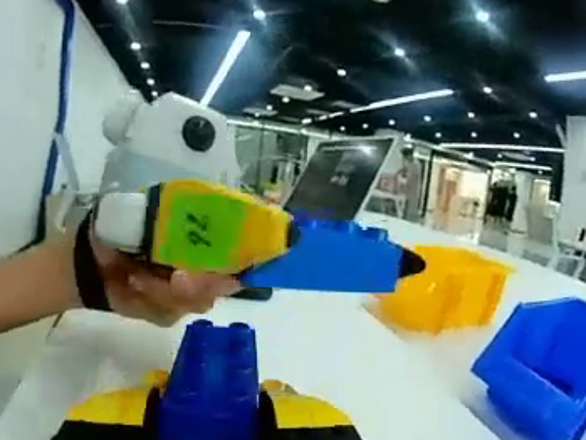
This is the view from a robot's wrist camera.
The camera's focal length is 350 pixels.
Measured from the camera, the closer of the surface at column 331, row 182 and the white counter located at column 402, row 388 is the white counter located at column 402, row 388.
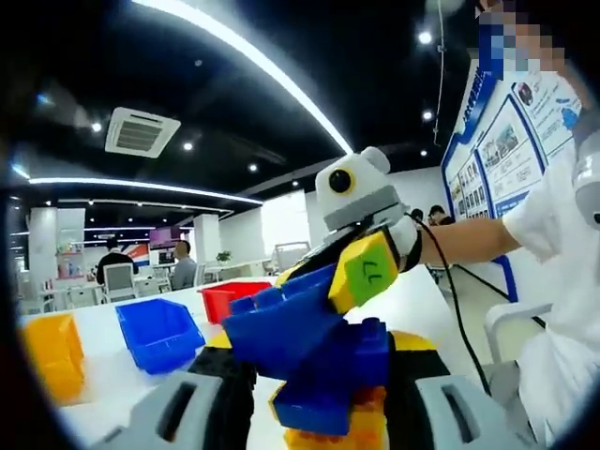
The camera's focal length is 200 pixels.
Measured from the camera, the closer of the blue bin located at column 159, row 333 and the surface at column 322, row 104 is the blue bin located at column 159, row 333.
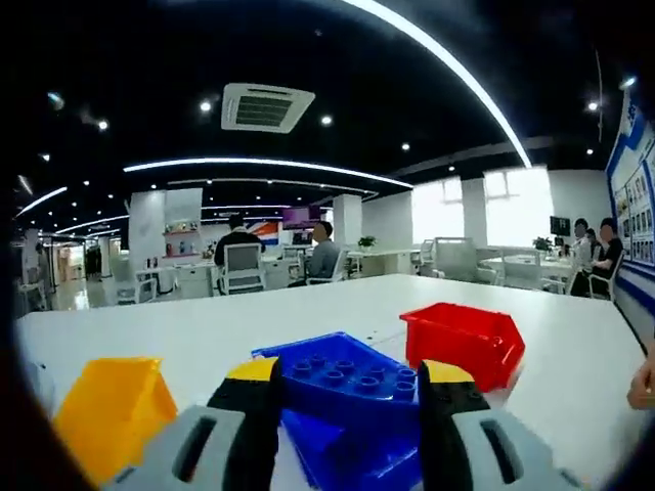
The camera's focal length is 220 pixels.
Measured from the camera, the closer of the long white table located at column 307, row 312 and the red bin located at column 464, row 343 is the red bin.
